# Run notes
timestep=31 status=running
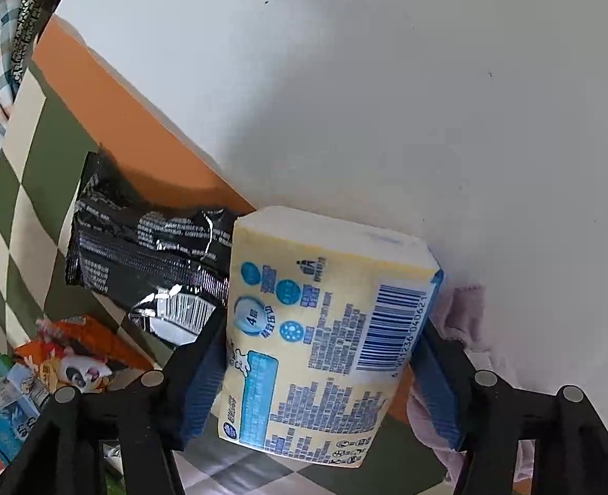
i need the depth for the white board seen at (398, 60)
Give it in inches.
Depth: 4.2 inches.

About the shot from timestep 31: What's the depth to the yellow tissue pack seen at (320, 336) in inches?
Its depth is about 3.6 inches.

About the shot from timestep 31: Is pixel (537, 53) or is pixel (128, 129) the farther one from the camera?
Pixel (128, 129) sits farther back.

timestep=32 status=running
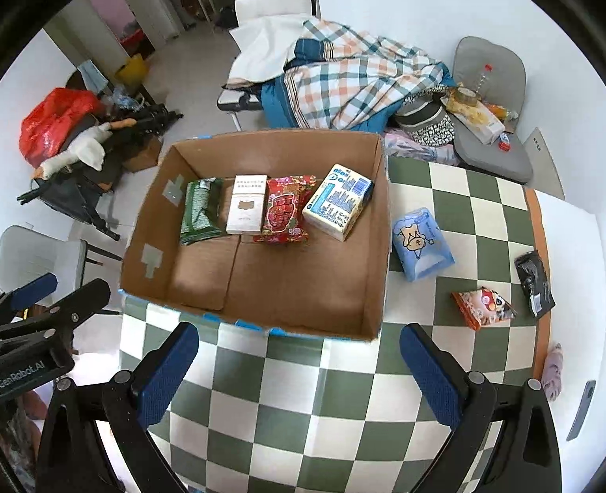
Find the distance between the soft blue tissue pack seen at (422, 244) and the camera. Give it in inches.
Close to 12.2 inches.

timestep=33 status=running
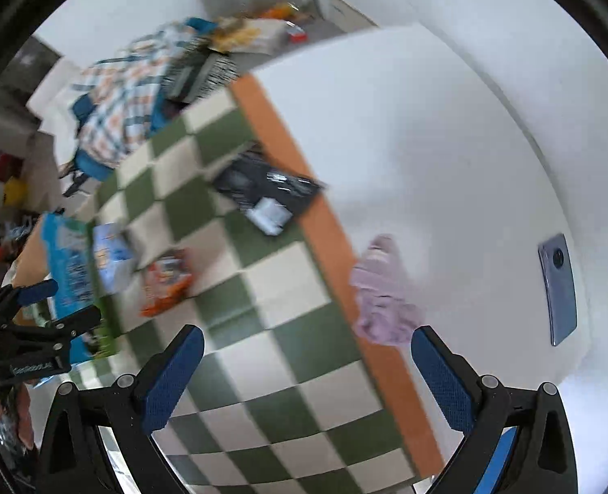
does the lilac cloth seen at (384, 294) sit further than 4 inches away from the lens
Yes.

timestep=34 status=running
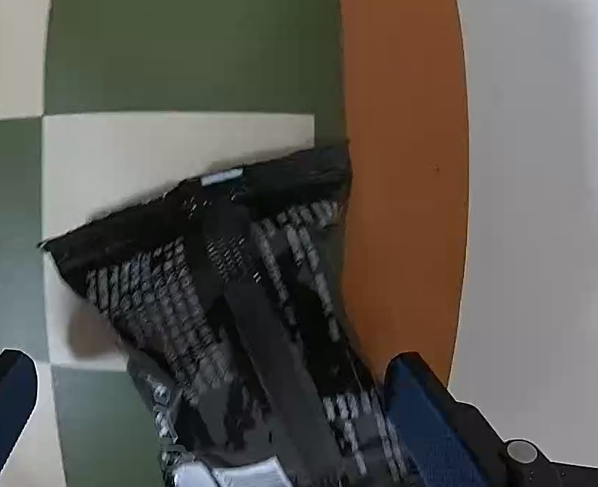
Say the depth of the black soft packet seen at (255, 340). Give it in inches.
Estimated at 4.5 inches.

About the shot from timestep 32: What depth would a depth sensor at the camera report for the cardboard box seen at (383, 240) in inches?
It's roughly 10.0 inches from the lens.

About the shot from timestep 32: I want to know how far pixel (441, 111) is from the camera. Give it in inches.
About 29.0 inches from the camera.

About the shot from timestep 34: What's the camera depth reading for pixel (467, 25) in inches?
Somewhere near 5.0 inches.

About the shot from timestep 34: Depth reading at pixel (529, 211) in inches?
5.5 inches or so.

